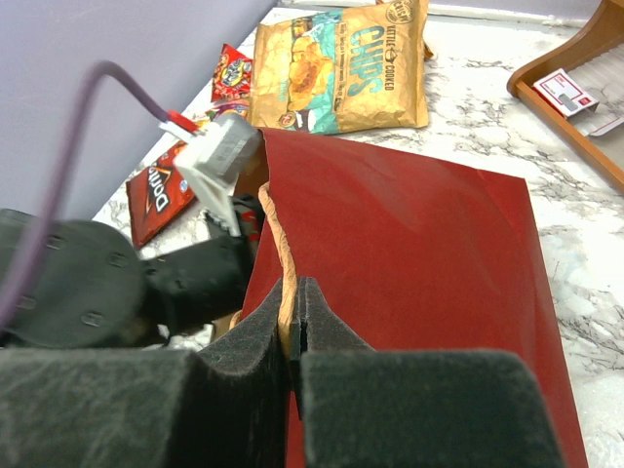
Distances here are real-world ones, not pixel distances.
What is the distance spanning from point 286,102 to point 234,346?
58.5cm

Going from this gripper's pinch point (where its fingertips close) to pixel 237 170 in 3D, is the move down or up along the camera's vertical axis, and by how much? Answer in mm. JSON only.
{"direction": "up", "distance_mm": 59}

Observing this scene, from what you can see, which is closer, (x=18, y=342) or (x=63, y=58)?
(x=18, y=342)

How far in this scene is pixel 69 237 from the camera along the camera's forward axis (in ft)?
0.55

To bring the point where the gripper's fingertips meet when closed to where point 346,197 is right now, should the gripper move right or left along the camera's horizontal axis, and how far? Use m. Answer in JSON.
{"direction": "right", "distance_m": 0.025}

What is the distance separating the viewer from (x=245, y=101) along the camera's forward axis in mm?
674

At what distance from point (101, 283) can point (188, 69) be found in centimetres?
77.8

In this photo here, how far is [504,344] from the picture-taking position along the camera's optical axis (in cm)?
23.1

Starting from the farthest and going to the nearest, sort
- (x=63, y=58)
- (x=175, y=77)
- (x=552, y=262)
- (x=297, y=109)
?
(x=175, y=77)
(x=63, y=58)
(x=297, y=109)
(x=552, y=262)

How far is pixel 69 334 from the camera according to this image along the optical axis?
0.508 feet

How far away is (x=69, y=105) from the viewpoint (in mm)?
694

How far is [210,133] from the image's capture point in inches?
9.00

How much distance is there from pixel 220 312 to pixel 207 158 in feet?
0.33

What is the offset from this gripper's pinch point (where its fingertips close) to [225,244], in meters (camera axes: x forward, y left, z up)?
(0.106, 0.052, 0.013)

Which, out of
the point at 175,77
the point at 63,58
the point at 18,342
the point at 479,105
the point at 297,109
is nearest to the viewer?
the point at 18,342

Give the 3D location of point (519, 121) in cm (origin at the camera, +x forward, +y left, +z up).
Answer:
(48.7, -26.3, 14.7)

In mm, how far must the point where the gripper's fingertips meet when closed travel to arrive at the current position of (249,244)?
102

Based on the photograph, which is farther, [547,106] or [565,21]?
[565,21]

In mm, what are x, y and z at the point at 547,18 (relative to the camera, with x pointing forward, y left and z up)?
(553, -341, 318)

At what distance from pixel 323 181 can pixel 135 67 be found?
70.5 centimetres

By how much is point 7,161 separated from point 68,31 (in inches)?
9.78

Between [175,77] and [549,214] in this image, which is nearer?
[549,214]

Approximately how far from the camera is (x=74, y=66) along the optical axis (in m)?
0.67

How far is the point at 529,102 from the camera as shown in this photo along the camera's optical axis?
476mm

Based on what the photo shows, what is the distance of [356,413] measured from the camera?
1.21 inches

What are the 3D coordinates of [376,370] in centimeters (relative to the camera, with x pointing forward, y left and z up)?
(3.3, -0.5, -1.2)

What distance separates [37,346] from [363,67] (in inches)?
21.28
